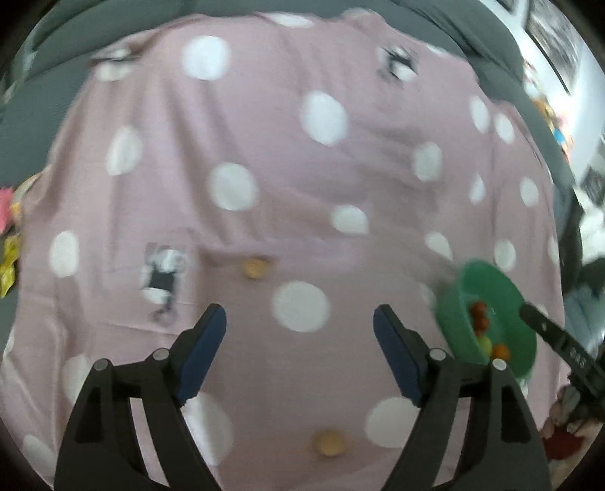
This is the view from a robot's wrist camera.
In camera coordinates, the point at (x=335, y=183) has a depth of 35cm.
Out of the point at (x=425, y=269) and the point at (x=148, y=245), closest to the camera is the point at (x=148, y=245).
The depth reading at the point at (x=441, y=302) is 29cm.
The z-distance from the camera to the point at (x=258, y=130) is 29cm.
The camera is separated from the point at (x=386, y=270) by 32cm.
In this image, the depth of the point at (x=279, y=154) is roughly 31cm.
